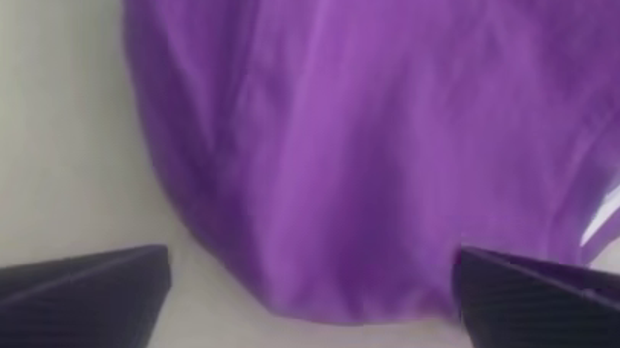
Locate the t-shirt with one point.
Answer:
(376, 125)

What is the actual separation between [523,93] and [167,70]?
4.25 inches

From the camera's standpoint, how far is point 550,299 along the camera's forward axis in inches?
2.96

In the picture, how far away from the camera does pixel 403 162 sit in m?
0.151

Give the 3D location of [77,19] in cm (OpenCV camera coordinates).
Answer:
(-9.1, -5.9, 18.4)

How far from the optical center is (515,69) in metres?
0.156

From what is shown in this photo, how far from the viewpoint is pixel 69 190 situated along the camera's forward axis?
7.41 inches

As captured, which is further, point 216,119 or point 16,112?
point 16,112

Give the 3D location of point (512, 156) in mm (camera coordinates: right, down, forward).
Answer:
(64, -5, 157)

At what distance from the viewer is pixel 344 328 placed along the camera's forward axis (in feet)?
0.608

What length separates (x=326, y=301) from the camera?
15.3 cm

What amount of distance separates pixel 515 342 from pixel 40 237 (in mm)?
177

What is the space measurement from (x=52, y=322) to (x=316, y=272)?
0.093 m

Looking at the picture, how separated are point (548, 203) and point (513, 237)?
0.055 feet

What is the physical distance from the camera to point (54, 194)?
18.9 cm

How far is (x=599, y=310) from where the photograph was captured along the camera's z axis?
6.2 centimetres

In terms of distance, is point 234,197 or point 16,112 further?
point 16,112
